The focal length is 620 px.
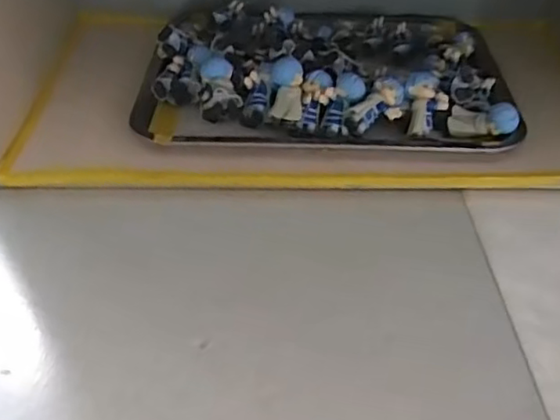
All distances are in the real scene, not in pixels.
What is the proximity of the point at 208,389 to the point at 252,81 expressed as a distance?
0.287m

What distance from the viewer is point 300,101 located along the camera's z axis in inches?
21.66

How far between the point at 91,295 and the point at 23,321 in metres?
0.048

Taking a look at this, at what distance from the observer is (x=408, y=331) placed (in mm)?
431

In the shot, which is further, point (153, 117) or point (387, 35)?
point (387, 35)

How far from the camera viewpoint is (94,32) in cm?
70.1

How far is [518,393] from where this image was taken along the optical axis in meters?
0.381

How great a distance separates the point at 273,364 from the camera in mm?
404

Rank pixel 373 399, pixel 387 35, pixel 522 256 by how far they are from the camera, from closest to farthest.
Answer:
pixel 373 399, pixel 522 256, pixel 387 35

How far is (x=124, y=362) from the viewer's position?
40.2 centimetres

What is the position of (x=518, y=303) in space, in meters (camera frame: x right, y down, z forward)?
(0.169, 0.066, 0.441)

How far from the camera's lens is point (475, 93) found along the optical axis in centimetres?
58.1

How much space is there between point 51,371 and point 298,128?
0.956 ft

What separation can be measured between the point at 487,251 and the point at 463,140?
12.4cm

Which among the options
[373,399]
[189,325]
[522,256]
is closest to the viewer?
[373,399]

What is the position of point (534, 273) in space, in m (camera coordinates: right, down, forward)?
(0.188, 0.047, 0.462)

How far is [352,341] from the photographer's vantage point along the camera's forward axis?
0.427 metres

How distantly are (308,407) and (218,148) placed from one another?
0.813ft

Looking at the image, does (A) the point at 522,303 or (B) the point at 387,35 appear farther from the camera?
(B) the point at 387,35

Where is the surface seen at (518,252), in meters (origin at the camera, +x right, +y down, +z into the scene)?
(0.183, 0.033, 0.478)

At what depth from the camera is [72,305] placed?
434 mm

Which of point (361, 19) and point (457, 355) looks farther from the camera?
point (361, 19)

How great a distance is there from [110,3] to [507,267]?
19.84 inches
